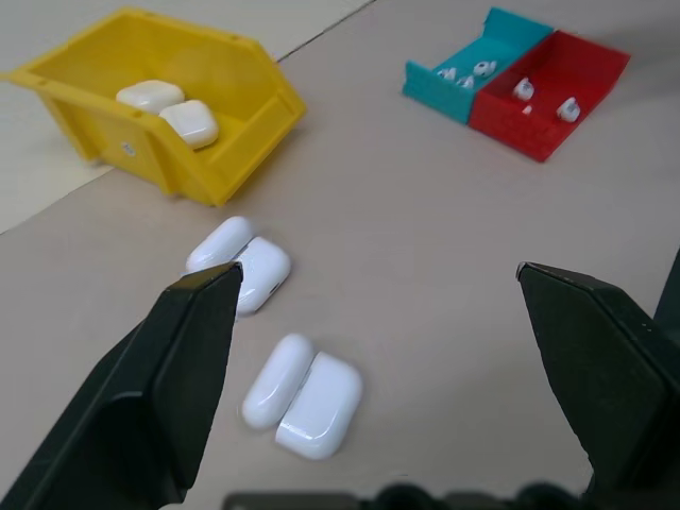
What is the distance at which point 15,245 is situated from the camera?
0.266m

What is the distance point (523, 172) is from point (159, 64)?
0.983ft

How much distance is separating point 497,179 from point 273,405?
22.1 centimetres

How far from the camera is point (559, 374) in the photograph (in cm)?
8.4

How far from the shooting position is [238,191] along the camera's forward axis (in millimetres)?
295

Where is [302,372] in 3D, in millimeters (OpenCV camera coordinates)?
(-19, 57, 205)

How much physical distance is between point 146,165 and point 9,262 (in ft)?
0.341

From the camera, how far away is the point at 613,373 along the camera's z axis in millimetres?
68

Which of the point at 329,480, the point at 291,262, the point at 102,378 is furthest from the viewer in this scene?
the point at 291,262

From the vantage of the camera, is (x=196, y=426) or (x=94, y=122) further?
(x=94, y=122)

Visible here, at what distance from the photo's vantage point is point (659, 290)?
245 mm

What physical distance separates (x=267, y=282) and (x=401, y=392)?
98 millimetres

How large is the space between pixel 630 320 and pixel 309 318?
0.611ft

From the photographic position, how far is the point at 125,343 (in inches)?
2.61

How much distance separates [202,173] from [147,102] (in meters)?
0.113

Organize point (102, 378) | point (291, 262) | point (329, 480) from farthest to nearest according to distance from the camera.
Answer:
point (291, 262) > point (329, 480) > point (102, 378)

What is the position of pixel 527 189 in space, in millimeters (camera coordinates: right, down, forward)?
(133, -47, 295)

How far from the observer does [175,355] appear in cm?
6.5

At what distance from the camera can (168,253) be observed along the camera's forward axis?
10.37 inches

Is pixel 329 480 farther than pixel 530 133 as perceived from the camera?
No

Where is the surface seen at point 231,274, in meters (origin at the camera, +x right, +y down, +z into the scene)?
(-0.025, 0.004, 0.095)

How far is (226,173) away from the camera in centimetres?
27.5

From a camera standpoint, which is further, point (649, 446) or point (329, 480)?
point (329, 480)
